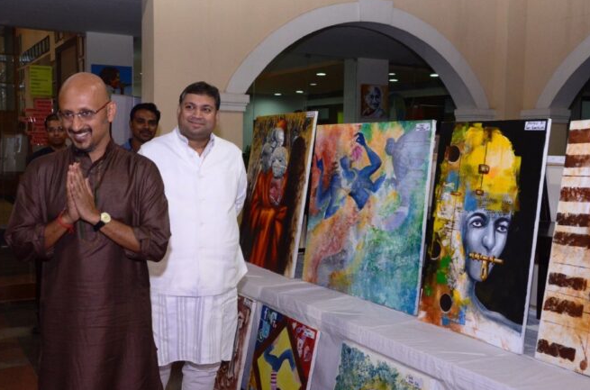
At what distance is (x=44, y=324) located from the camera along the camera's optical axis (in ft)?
7.03

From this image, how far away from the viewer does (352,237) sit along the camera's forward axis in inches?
125

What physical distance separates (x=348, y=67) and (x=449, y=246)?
6.98m

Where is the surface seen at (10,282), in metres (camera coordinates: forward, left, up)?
(6.20, 2.74, -0.84)

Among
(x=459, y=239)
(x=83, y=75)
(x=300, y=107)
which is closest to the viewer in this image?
(x=83, y=75)

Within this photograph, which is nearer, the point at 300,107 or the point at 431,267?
the point at 431,267

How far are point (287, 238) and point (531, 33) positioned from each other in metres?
4.13

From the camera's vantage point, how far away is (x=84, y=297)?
2.10m

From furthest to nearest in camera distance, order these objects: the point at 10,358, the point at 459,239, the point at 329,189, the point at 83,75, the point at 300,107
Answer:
the point at 300,107 → the point at 10,358 → the point at 329,189 → the point at 459,239 → the point at 83,75

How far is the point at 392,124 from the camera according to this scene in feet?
10.0

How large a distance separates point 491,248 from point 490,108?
4526 mm

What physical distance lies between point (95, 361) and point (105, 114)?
0.82 m

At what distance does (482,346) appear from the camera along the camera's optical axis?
2451 millimetres

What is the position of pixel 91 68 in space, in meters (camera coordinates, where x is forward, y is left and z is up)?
(8.16, 2.59, 1.62)

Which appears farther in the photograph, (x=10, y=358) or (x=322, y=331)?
(x=10, y=358)

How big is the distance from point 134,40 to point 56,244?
6.74m

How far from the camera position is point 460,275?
258 cm

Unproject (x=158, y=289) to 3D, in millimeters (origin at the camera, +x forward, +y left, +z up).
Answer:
(2686, 574, -397)

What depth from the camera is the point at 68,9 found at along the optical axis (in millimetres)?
6687

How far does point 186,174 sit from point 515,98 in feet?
15.9

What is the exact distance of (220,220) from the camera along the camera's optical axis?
109 inches

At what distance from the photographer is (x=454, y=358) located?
2.35 m
